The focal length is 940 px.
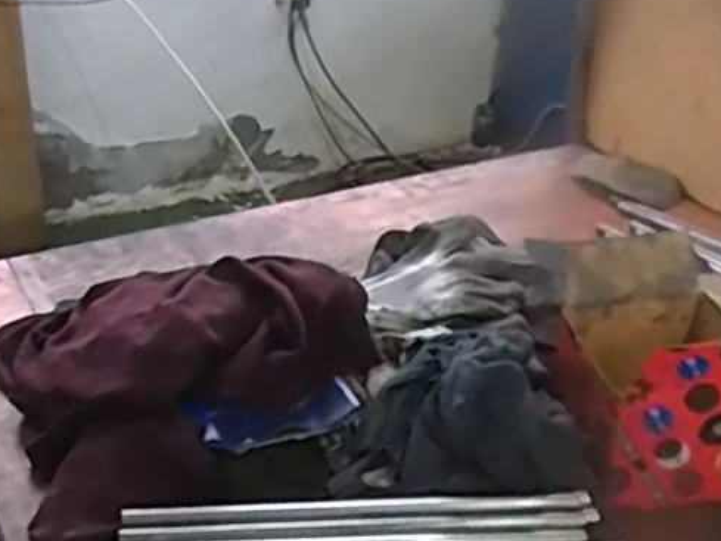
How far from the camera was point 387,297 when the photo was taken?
0.913 meters

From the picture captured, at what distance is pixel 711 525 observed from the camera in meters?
0.763

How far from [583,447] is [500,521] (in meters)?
0.091

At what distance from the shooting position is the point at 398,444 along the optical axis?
0.753 m

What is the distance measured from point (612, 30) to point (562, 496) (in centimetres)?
88.6

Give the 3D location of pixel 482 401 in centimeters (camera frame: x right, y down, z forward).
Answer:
(9.3, 10.3, 74.3)

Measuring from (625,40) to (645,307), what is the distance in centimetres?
68.1

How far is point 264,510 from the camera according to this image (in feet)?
2.308

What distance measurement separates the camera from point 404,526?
0.703 meters

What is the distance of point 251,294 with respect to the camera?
2.696ft

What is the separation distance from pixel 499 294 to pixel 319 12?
2.066m

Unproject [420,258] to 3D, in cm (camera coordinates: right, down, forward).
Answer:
(5.6, -1.1, 93.6)

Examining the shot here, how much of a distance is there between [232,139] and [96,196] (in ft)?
1.432

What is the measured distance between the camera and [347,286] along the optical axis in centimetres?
85.4

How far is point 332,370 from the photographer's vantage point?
805 mm

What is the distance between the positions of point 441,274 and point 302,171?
6.833 feet

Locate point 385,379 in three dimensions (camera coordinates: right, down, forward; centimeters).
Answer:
(1.9, 9.2, 79.3)

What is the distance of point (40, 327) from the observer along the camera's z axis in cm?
88.1

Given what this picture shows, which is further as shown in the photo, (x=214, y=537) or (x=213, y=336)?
(x=213, y=336)

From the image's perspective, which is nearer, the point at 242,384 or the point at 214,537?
the point at 214,537
